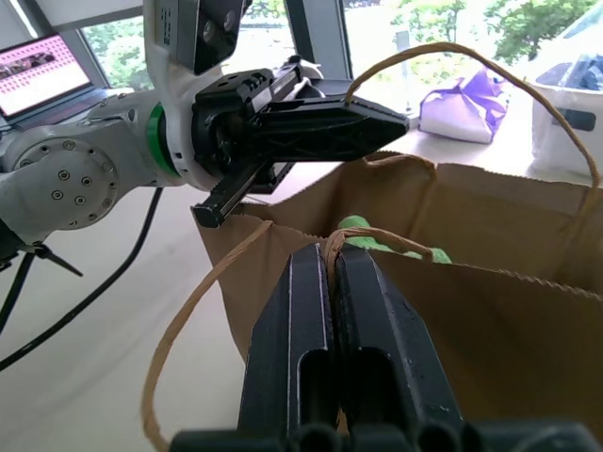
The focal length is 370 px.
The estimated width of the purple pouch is 105 mm.
